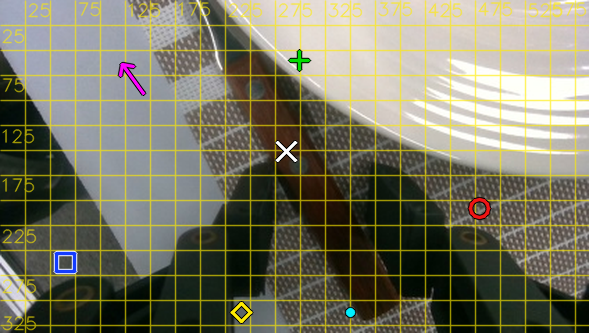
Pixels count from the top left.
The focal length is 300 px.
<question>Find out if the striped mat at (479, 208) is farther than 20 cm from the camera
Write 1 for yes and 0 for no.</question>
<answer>0</answer>
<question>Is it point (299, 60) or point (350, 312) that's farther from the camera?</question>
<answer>point (350, 312)</answer>
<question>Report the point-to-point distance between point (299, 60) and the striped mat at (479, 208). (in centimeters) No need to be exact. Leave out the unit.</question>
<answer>9</answer>
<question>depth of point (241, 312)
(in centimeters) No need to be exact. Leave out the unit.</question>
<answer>12</answer>
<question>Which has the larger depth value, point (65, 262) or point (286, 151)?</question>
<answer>point (65, 262)</answer>
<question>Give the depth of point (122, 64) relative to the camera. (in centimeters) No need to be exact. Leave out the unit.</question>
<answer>10</answer>
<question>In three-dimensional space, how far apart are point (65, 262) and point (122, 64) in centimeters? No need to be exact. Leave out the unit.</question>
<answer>87</answer>
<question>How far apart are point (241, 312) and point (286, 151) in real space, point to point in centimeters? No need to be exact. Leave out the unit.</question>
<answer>7</answer>
